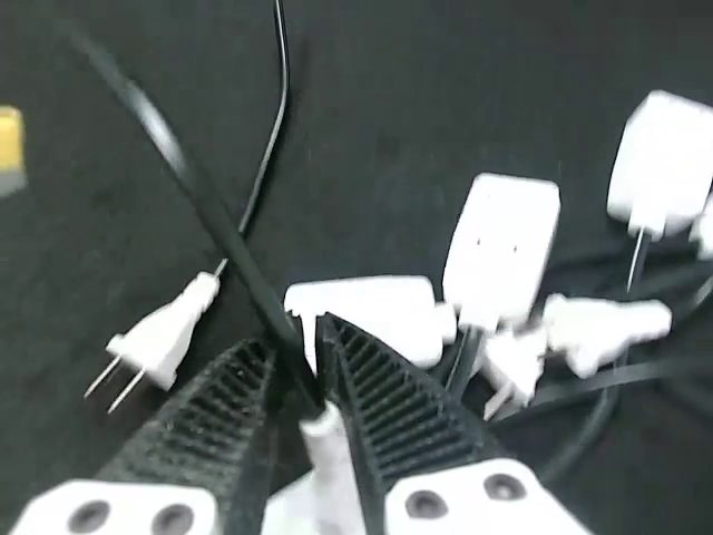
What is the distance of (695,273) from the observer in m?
0.18

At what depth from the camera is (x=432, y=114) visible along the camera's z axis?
0.21 m

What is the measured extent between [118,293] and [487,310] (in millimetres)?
127

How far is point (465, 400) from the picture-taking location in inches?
6.61

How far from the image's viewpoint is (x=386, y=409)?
0.10m

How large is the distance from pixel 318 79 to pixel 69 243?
0.12 metres

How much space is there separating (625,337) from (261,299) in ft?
0.37

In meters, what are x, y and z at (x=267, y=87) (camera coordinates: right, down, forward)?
(-0.035, -0.074, 0.217)

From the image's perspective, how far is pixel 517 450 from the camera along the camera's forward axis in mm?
162

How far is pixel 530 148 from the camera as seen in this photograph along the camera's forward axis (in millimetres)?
207

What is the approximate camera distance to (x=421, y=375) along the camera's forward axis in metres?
0.10

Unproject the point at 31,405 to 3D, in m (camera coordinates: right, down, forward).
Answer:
(-0.104, 0.048, 0.166)

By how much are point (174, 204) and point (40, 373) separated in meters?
0.07

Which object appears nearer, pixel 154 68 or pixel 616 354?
pixel 616 354

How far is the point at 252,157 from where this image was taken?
0.20 metres

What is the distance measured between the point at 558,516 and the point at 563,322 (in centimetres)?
9.6

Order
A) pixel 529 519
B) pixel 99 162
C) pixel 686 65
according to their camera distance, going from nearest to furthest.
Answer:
pixel 529 519 < pixel 99 162 < pixel 686 65

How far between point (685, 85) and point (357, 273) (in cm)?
17.0

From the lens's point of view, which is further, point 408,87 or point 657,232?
point 408,87

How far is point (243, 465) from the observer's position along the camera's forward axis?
0.08 metres

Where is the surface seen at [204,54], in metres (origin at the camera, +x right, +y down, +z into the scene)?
(-0.064, -0.091, 0.224)

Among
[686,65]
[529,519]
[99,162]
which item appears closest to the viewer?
[529,519]

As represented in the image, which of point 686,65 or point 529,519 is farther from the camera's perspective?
point 686,65
